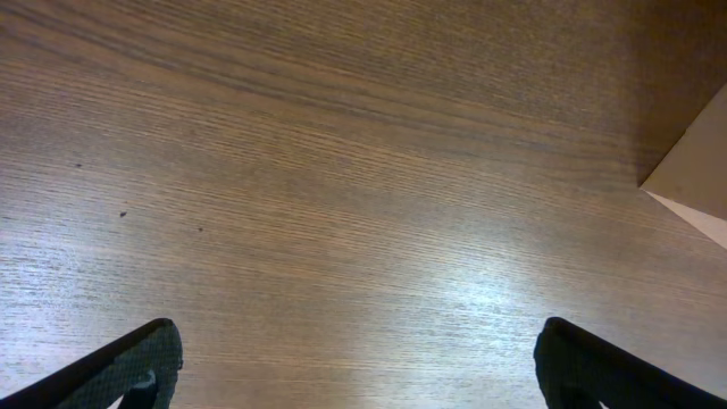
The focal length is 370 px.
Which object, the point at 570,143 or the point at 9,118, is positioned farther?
the point at 570,143

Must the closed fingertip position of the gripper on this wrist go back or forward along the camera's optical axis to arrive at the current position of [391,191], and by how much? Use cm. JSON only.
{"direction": "forward", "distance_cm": 13.0}

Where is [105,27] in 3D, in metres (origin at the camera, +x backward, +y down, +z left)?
(-0.171, -0.083, 0.122)

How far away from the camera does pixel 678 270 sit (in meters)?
0.292

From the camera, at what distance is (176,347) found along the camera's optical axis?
95 mm

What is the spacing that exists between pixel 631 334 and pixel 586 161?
17.6 cm

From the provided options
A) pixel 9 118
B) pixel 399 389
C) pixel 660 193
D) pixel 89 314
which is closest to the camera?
pixel 9 118

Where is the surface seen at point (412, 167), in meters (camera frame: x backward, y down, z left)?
(-0.222, -0.023, -0.028)

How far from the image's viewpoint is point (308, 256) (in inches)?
9.16

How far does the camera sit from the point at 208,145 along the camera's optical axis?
198mm

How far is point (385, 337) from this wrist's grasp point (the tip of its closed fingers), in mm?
184

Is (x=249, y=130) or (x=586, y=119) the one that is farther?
(x=586, y=119)

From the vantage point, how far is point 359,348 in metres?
0.267

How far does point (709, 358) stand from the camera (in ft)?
1.119

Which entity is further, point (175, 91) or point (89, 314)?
point (89, 314)

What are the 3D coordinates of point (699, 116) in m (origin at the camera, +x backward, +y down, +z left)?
(-0.238, -0.058, -0.217)

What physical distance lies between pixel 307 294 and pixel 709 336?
363mm

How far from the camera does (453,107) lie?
212 millimetres

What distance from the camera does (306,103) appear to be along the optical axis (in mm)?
198

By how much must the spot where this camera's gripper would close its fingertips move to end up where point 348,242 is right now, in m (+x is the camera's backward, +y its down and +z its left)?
(-0.138, -0.010, 0.010)

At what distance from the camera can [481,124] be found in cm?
21.9

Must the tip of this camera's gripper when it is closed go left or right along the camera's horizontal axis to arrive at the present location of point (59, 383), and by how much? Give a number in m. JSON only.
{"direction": "left", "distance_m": 0.051}

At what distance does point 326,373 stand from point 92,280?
0.538ft

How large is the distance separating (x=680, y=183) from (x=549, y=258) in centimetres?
9.3

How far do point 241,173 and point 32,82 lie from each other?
4.07 inches

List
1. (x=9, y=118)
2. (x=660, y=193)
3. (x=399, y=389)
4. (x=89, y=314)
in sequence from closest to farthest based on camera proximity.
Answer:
(x=9, y=118), (x=89, y=314), (x=660, y=193), (x=399, y=389)

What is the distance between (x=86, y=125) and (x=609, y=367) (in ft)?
0.759
